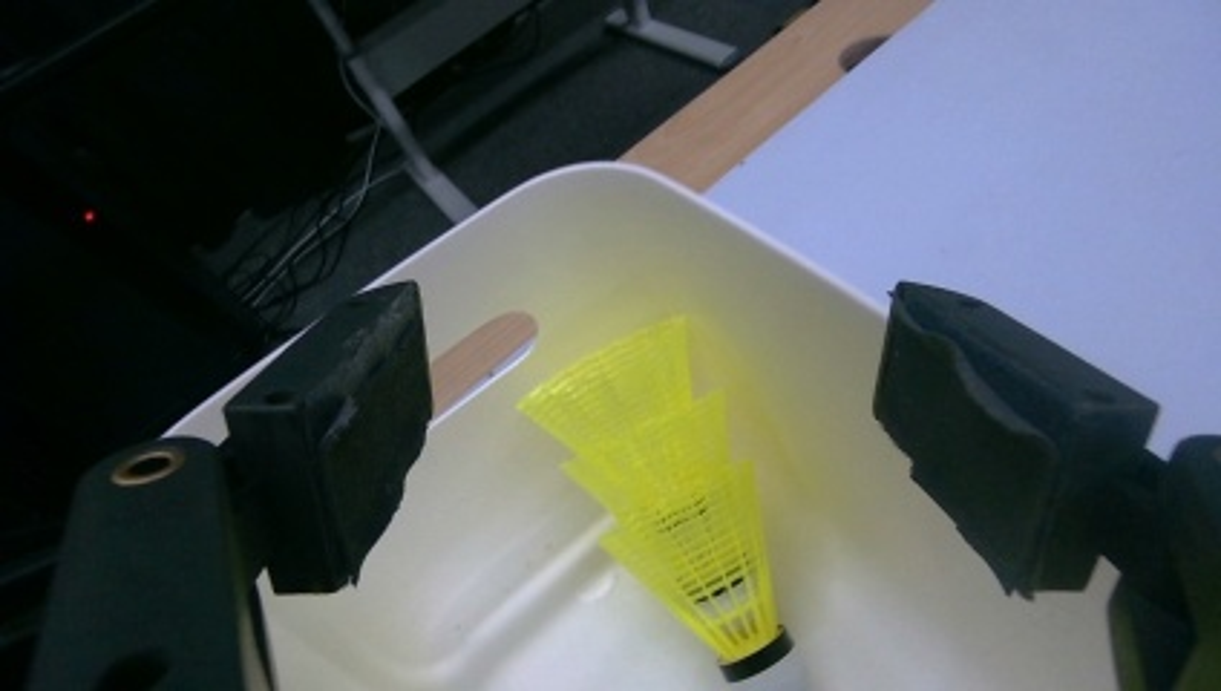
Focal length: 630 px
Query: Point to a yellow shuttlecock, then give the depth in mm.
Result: (689, 531), 212 mm
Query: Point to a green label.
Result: no green label visible
